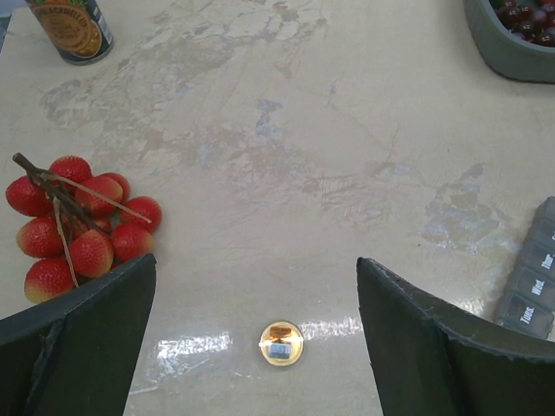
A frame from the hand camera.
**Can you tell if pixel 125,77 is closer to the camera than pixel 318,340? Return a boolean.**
False

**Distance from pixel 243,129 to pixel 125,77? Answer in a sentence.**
The Euclidean distance from pixel 125,77 to pixel 243,129 measures 17.9 cm.

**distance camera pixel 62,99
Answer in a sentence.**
From where the picture was taken, pixel 62,99 is about 46.7 cm away.

